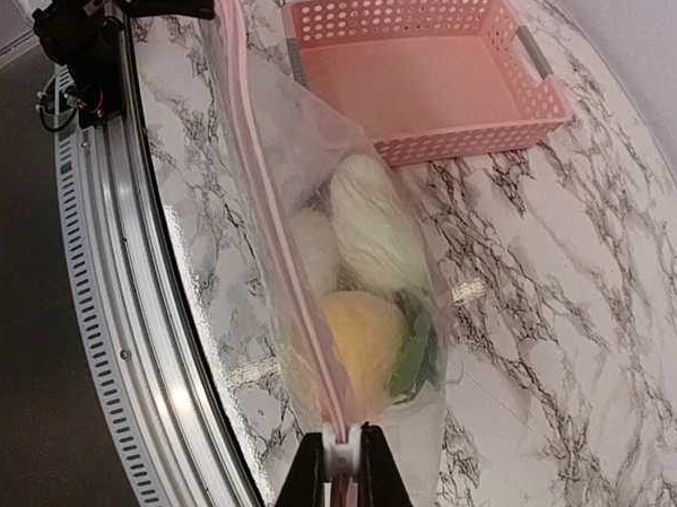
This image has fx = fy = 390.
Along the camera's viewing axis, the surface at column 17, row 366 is 352mm out.
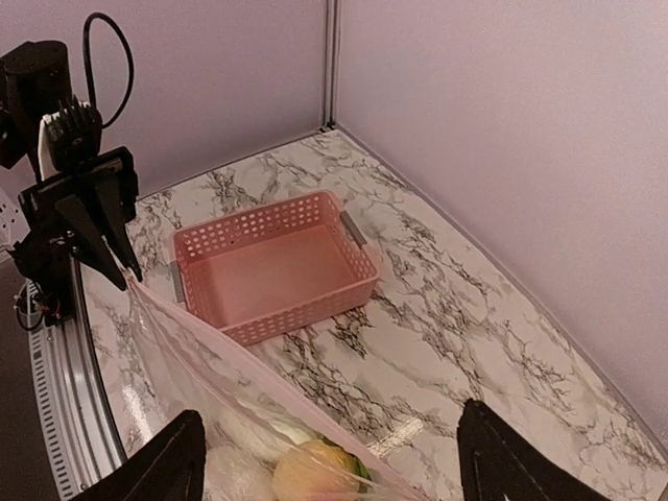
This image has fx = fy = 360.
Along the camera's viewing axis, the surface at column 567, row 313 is 546mm out.
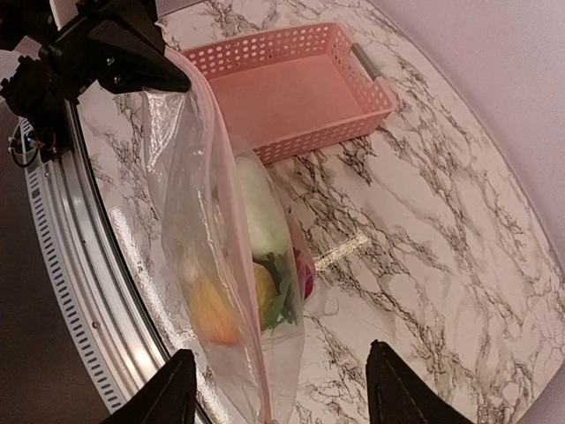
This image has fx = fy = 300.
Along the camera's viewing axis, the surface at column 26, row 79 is 333mm out.
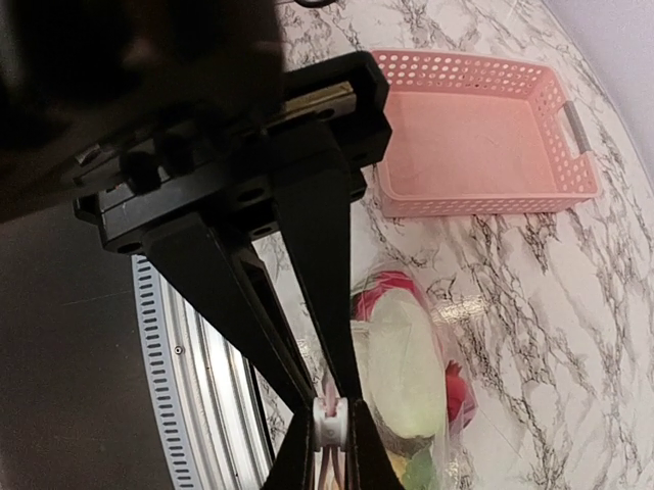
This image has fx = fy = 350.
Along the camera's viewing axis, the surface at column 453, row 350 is 378mm out.
